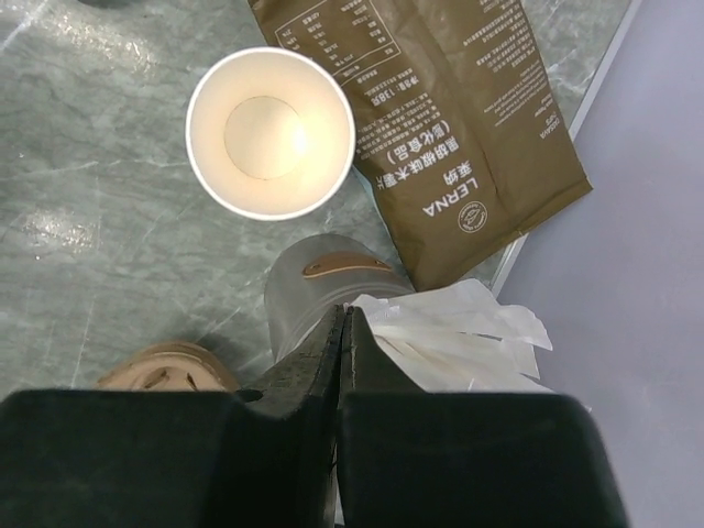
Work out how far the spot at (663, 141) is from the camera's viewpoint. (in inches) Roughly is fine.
14 in.
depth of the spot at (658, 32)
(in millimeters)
387 mm.
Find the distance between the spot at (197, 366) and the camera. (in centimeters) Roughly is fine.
30 cm.
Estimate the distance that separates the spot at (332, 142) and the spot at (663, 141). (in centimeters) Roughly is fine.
28 cm.
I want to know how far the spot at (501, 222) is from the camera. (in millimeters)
361 mm.
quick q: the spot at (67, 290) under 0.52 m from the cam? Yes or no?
Yes.
